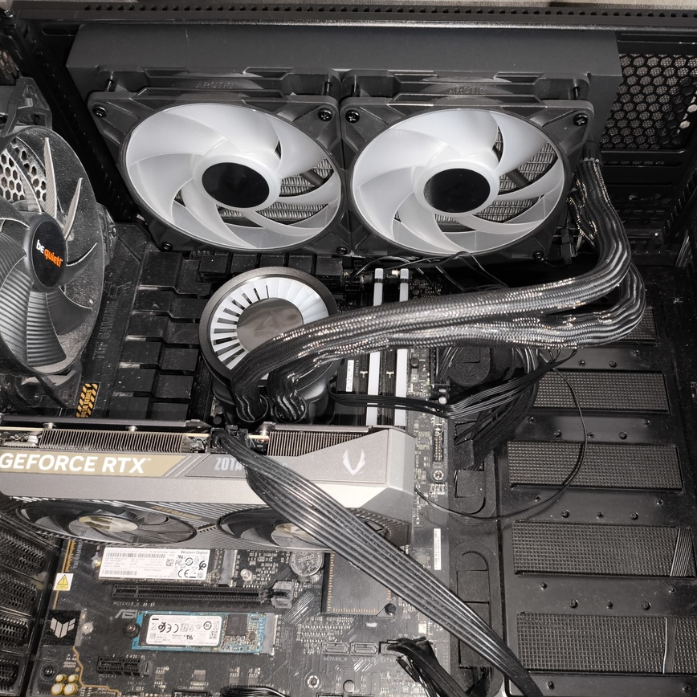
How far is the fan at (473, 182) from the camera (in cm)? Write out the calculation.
Edges: (349, 182), (567, 182)
Physical size ≈ 13.9 cm
Apparent size = 567 − 349 = 218 px
Focal length ≈ 670 px
Depth = focal length × physical size ÷ apparent size = 670 × 13.9 ÷ 218 = 42.7 cm
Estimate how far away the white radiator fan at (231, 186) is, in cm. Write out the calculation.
Edges: (121, 162), (342, 191)
Physical size ≈ 14.4 cm
Apparent size = √((342 − 121)² + (191 − 162)²) = 223 px
Depth = focal length × physical size ÷ apparent size = 670 × 14.4 ÷ 223 = 43.3 cm
